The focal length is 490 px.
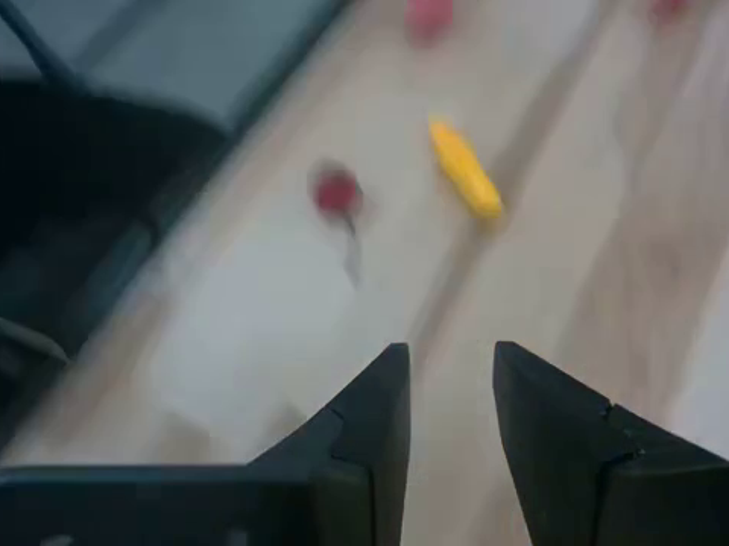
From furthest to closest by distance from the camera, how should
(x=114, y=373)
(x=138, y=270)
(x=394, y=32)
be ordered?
(x=394, y=32)
(x=138, y=270)
(x=114, y=373)

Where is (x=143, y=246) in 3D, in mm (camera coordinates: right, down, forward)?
(-109, -13, 254)

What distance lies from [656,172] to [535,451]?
190mm

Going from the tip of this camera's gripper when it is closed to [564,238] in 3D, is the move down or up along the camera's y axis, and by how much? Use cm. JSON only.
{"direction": "up", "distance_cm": 3.4}

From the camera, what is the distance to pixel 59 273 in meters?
0.221

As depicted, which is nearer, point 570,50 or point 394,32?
point 570,50

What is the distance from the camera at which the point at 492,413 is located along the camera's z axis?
187 mm

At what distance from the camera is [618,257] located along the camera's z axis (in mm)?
203

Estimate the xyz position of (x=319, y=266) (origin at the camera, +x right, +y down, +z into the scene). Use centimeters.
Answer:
(-2.0, -0.3, 23.0)

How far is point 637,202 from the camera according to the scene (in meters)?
0.211

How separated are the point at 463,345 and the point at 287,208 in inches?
4.36

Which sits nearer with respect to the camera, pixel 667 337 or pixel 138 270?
pixel 667 337

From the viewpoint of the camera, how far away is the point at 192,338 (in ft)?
0.746

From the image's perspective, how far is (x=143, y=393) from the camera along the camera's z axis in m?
0.221

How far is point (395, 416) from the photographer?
0.241 ft

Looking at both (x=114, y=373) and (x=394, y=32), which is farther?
(x=394, y=32)

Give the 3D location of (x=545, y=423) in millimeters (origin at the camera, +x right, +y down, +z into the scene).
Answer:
(28, 23, 73)

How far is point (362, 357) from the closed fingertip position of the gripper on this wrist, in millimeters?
103

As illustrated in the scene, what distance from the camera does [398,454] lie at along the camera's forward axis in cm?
7.9

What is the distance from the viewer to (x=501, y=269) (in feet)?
0.693

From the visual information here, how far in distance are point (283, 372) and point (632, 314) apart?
147 mm

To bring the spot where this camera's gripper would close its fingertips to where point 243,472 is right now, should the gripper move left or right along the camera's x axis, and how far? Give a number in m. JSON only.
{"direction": "left", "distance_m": 0.028}

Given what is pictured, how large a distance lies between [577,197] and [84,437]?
240 millimetres

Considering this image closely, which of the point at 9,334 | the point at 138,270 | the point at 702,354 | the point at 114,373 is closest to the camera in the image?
the point at 702,354

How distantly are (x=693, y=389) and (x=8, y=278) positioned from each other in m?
0.270

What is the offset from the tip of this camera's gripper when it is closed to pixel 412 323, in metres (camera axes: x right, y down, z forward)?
(0.001, 0.003, 0.101)

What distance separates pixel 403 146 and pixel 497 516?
0.173m
